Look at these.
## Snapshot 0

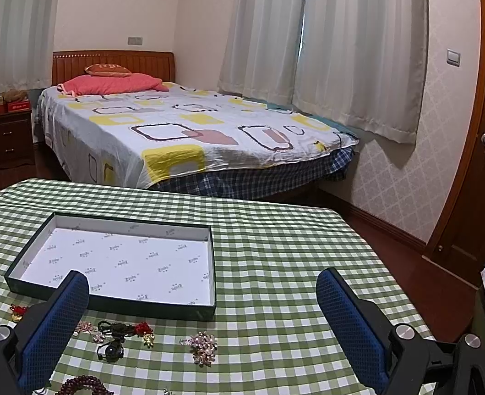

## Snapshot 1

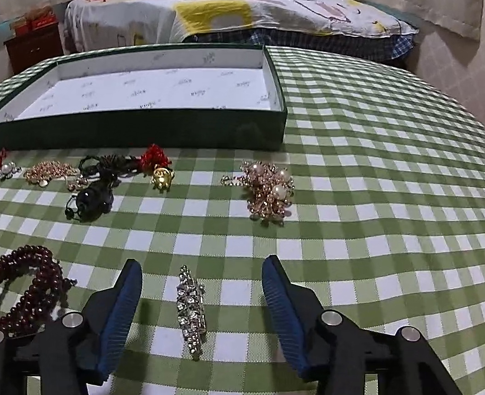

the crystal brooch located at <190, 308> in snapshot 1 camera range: 0.127 m
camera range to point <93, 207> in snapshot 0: 0.615 m
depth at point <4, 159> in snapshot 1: 0.206 m
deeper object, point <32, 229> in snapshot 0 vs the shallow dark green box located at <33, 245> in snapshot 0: Point <32, 229> in snapshot 0
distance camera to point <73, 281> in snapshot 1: 0.128 m
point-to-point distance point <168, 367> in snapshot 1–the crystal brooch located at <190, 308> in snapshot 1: 0.032 m
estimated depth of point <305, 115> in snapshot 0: 1.924 m
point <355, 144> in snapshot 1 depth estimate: 0.240 m
